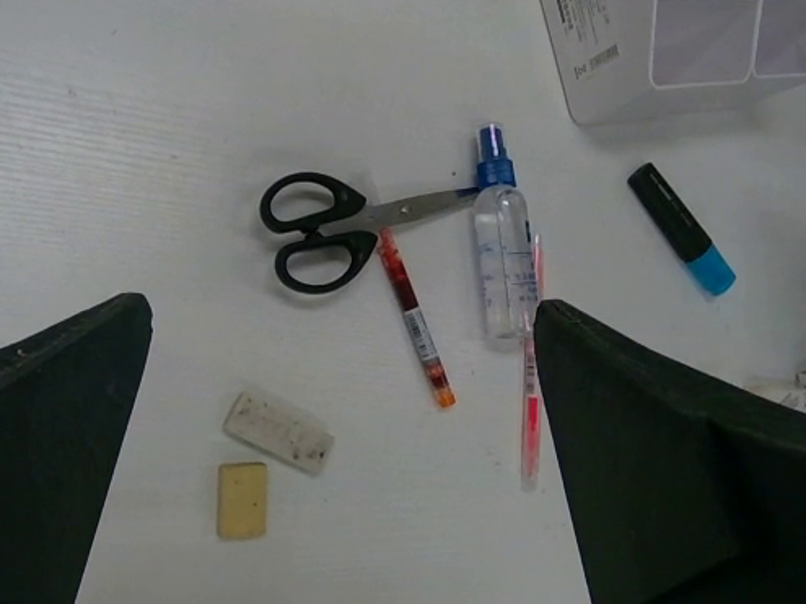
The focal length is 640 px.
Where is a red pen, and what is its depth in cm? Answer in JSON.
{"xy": [414, 316], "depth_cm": 35.9}
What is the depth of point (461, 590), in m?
0.35
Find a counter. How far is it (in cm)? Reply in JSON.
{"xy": [43, 82], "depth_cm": 31.5}
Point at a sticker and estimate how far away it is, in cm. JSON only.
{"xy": [588, 25], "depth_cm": 41.1}
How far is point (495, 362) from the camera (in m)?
0.38
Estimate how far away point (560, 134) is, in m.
0.43
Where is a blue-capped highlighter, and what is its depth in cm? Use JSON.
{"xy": [681, 228], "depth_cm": 43.9}
